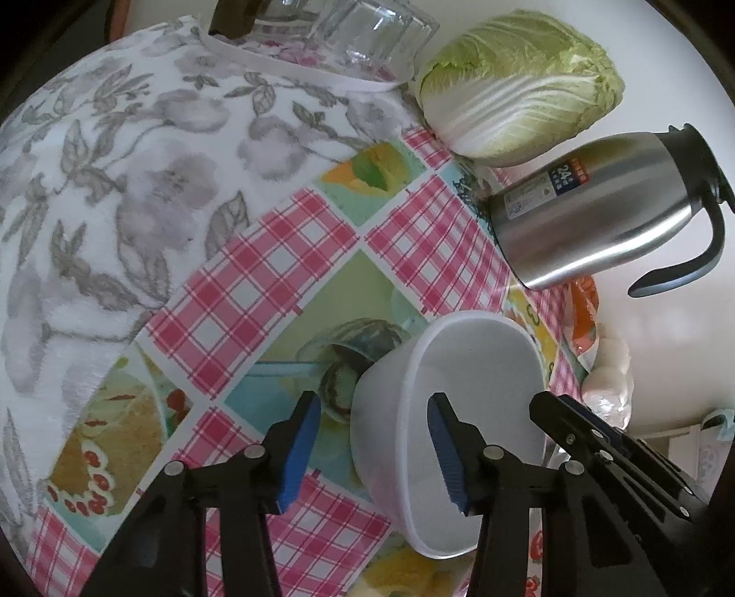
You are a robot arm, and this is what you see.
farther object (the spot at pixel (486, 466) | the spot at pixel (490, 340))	spot at pixel (490, 340)
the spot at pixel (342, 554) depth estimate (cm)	12.0
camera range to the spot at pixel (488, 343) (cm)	14.1
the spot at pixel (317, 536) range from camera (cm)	11.6
